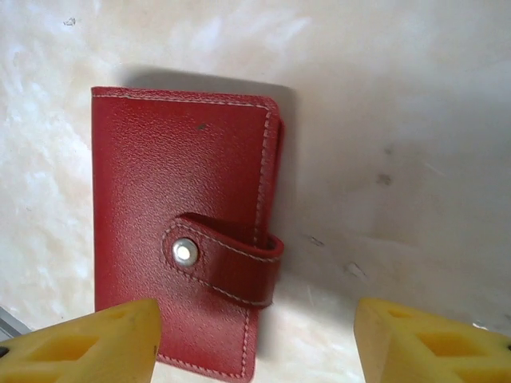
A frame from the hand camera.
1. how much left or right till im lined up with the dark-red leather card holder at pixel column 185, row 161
2.4 cm to the left
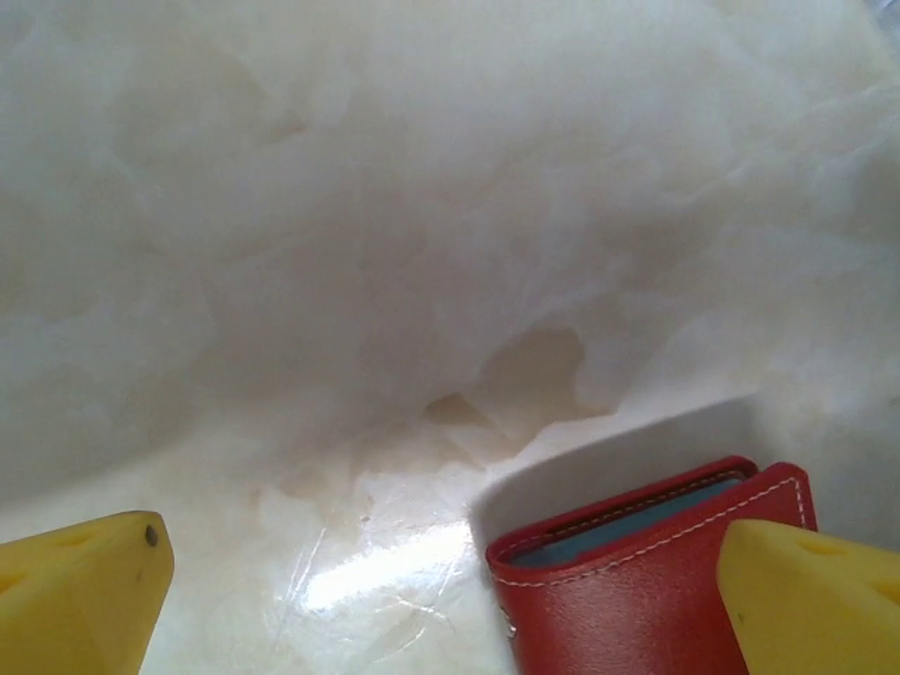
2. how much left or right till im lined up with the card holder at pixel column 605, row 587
3.4 cm to the right
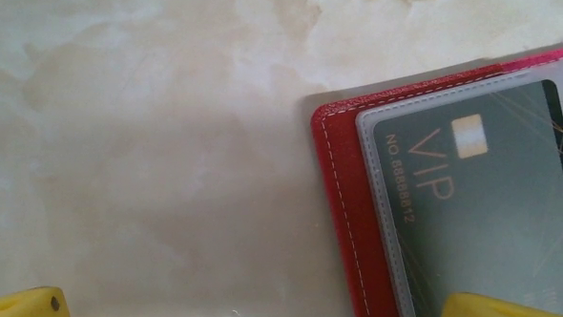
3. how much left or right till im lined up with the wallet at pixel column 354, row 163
2.8 cm to the right
